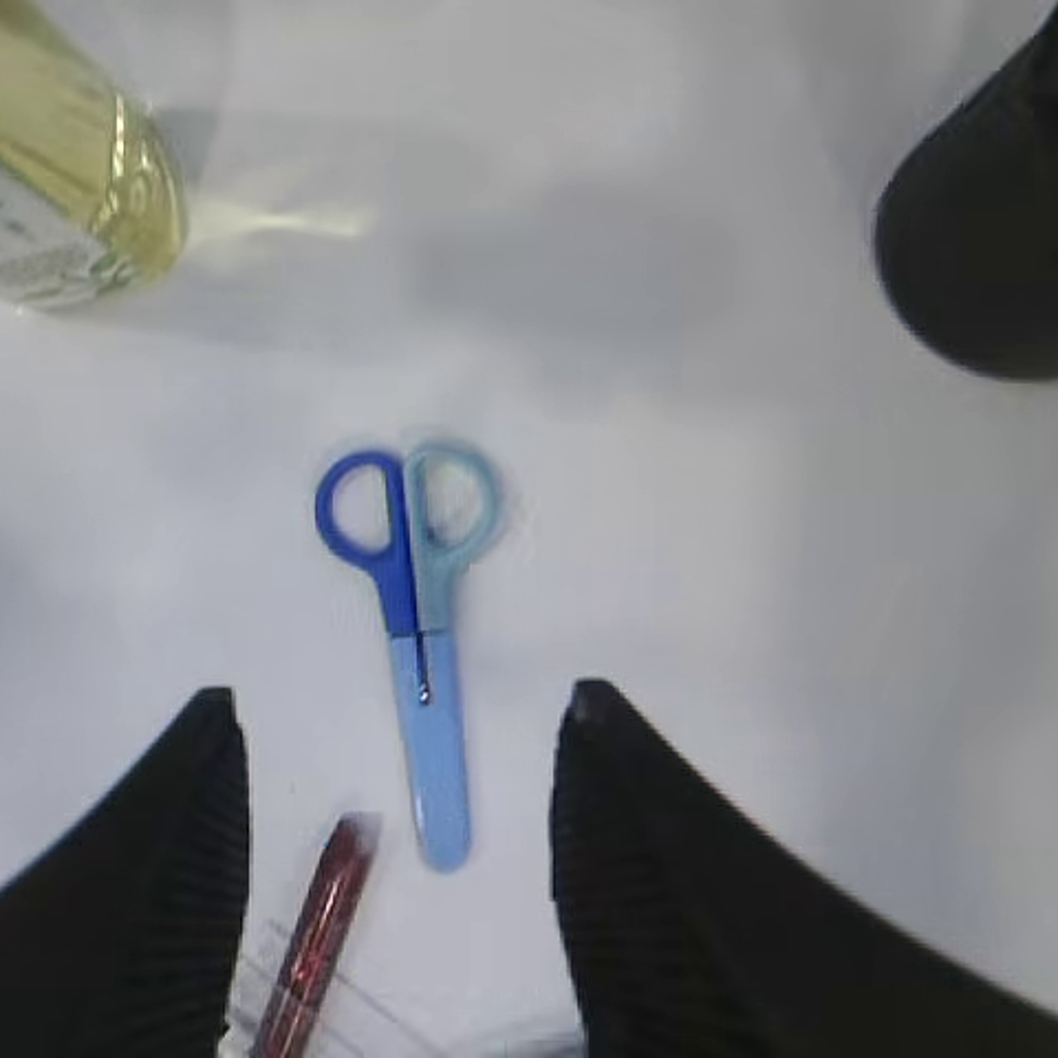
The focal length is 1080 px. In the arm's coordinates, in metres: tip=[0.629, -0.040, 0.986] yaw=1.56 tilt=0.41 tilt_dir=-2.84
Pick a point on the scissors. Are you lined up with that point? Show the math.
Scissors: at (419, 640)
Spot straight below the gripper: (465, 550)
Error right in the picture: about -0.013 m
Error up in the picture: about -0.026 m
Picture right, in the arm's axes = (cos(yaw), sin(yaw)) = (cos(1.56), sin(1.56)) = (0.011, 1.000)
Picture up, in the arm's axes = (-sin(yaw), cos(yaw)) = (-1.000, 0.011)
Move = error right * picture right + error up * picture up = -0.013 * (0.011, 1.000) + (-0.026) * (-1.000, 0.011) = (0.026, -0.013) m
Goal = tip + move = (0.629, -0.040) + (0.026, -0.013) = (0.655, -0.053) m
Distance to move = sqrt(0.026^2 + (-0.013)^2) = 0.029 m
Lined up (within 0.02 m)? 0.029 >= 0.02, so no
